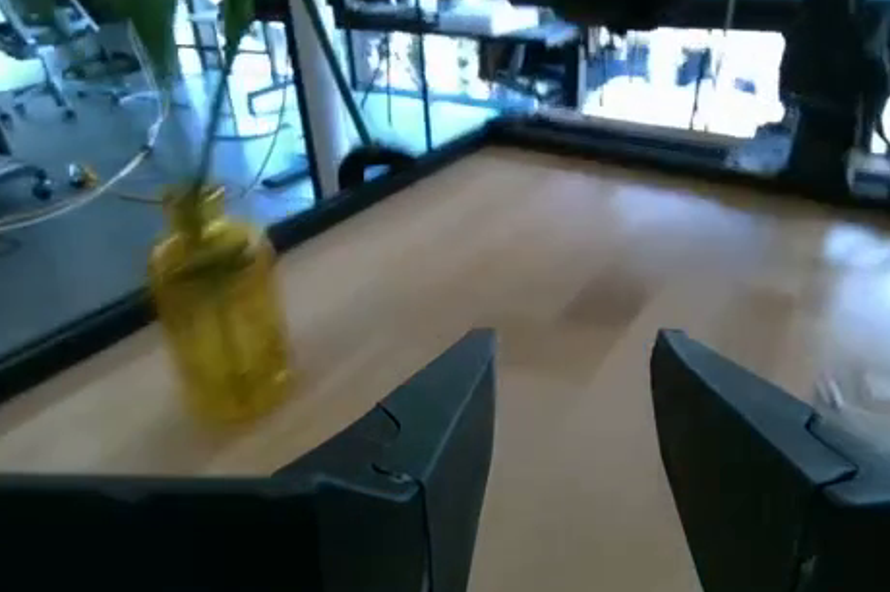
[request] From end to end, how long is the yellow vase at (213, 262)? (in inches) Answer in JSON.
[reply] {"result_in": 5.2}
[request] Where along the depth axis is the yellow vase at (213, 262), counting from the camera? (in inches) Answer in JSON.
[reply] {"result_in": 13.1}
